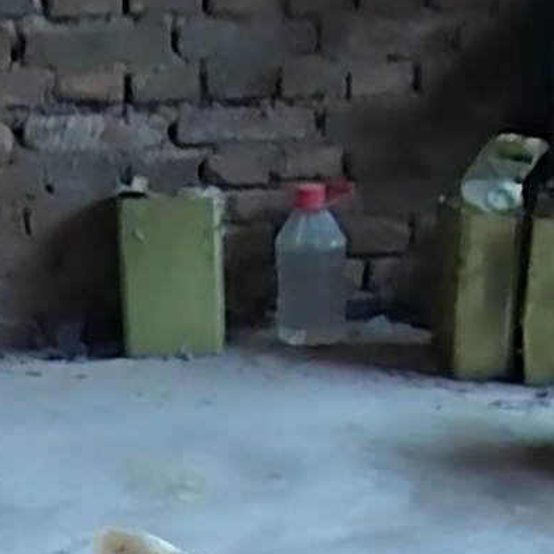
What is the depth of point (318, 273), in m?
1.70
